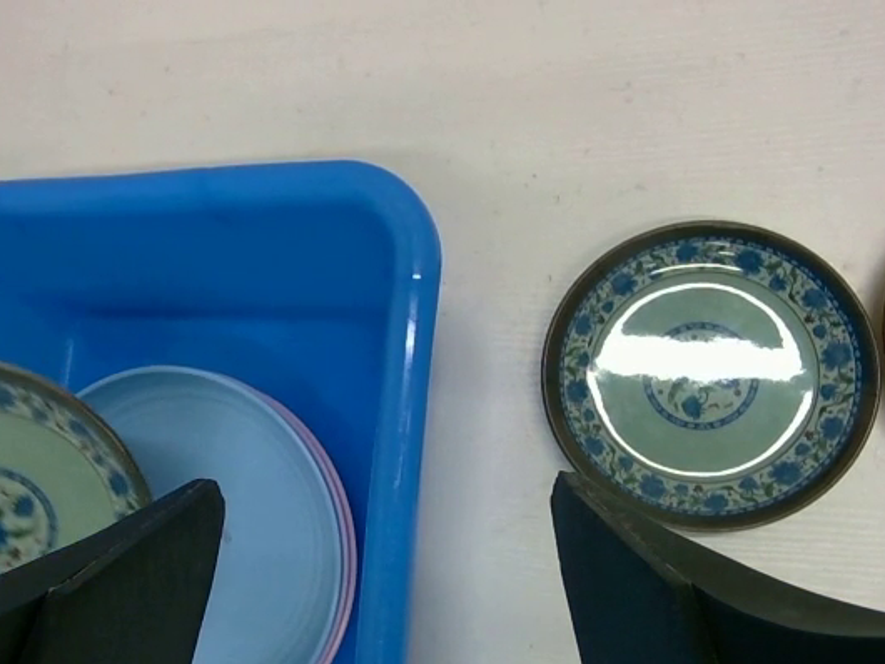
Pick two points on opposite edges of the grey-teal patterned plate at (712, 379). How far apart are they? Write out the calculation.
Actual size ≈ 14.9 cm
Opposite edges: (573, 285), (852, 459)
Size in the image = √((852 - 573)² + (459 - 285)²) = 329 px
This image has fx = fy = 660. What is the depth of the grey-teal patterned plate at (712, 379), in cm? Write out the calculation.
Distance = focal length × actual size / size in the image = 660 × 14.9 / 329 = 29.9 cm
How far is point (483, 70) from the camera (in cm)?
37.7
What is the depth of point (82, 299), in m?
0.400
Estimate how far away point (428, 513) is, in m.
0.357
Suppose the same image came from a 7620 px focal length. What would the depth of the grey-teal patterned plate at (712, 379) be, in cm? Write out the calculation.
Distance = focal length × actual size / size in the image = 7620 × 14.9 / 329 = 345.1 cm
